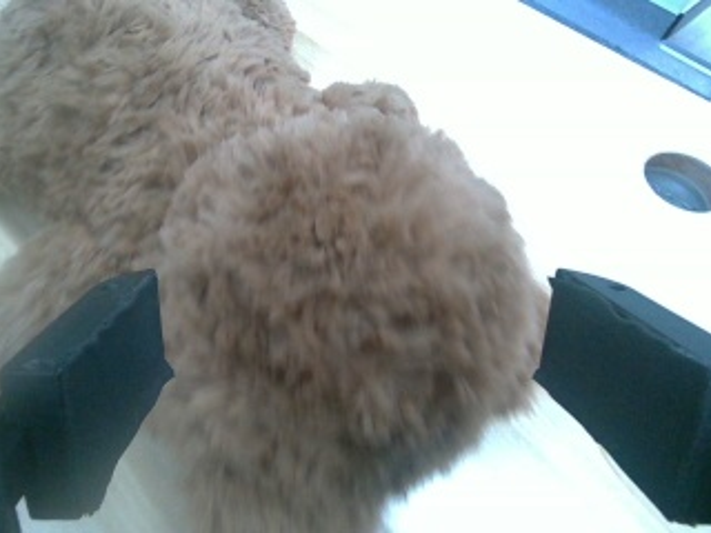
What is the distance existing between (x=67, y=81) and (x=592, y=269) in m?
0.278

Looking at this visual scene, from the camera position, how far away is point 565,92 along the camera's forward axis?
34.9cm

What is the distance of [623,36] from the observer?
1.428 meters

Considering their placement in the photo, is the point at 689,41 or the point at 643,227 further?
the point at 689,41

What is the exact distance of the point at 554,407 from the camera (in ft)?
0.765

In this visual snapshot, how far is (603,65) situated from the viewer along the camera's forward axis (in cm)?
36.8

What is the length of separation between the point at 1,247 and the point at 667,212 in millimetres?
378

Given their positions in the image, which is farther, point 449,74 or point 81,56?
point 449,74

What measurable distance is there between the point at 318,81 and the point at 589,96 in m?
0.188

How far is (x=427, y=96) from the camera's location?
0.333 m

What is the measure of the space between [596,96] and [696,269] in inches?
5.45

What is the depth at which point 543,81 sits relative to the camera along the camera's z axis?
353mm

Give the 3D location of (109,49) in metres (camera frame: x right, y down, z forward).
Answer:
(-0.107, -0.095, 0.200)

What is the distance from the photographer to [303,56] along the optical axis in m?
0.342

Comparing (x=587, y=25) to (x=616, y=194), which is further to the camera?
(x=587, y=25)

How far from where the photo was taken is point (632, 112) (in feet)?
1.131

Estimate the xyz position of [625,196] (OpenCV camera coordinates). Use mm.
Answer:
(161, -42, 305)

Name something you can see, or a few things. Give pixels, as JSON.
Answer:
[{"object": "bear", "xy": [329, 276]}]
